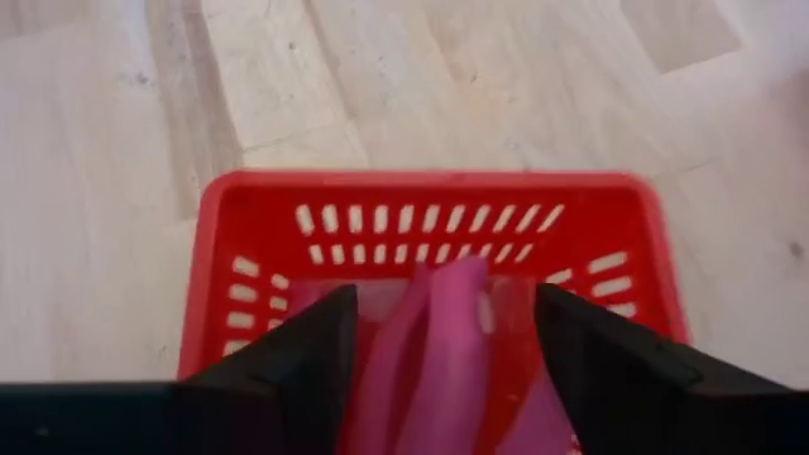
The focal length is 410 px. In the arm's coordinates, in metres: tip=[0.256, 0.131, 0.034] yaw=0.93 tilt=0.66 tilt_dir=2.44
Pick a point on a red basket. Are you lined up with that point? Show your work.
Red basket: pixel (563, 228)
Where the gripper would land if lowered straight down: (445, 299)
Error right in the image ≈ 0.034 m
Error up in the image ≈ 0.021 m
Image right, in the arm's axes = (cos(yaw), sin(yaw)) = (cos(0.93), sin(0.93)) = (0.598, 0.802)
Image up, in the arm's axes = (-sin(yaw), cos(yaw)) = (-0.802, 0.598)
Move = error right · image right + error up · image up = 0.034 · (0.598, 0.802) + 0.021 · (-0.802, 0.598) = (0.003, 0.040) m
Target = tip + move = (0.256, 0.131) + (0.003, 0.040) = (0.259, 0.171) m
Length of the move = √(0.003² + 0.040²) = 0.040 m
Lined up (within 0.02 m)? 0.040 ≥ 0.02, so no
